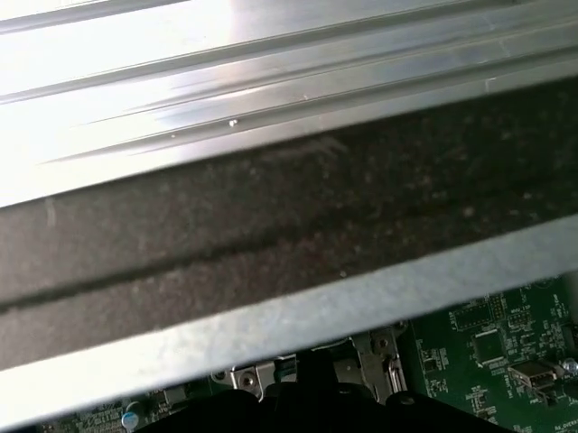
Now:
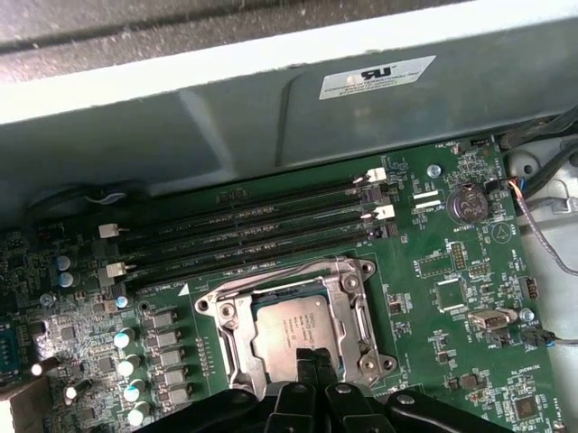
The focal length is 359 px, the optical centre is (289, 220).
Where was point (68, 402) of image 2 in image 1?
out of view
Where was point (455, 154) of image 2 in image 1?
hidden
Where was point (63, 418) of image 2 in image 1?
out of view
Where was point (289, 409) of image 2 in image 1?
on the gripper
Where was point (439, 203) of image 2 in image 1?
hidden
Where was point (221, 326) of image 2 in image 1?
hidden
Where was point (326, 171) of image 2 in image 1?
hidden
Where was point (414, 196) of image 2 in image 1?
hidden
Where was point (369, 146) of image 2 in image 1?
hidden
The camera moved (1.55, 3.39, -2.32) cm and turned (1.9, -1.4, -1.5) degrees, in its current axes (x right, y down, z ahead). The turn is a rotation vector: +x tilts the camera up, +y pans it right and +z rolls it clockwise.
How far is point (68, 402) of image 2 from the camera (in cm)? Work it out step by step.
In image 1: out of view, so can't triangulate
Depth: about 18.9 cm
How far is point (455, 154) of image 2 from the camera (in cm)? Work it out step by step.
In image 1: hidden, so can't triangulate
Depth: about 21.2 cm
